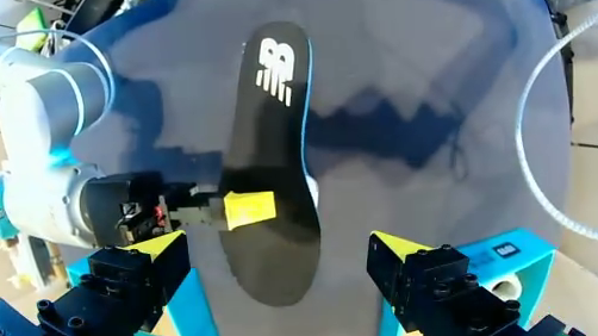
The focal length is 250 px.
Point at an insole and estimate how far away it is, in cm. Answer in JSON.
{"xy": [274, 253], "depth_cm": 20.1}
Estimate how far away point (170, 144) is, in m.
0.490
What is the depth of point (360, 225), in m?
0.431
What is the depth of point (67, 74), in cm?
22.8
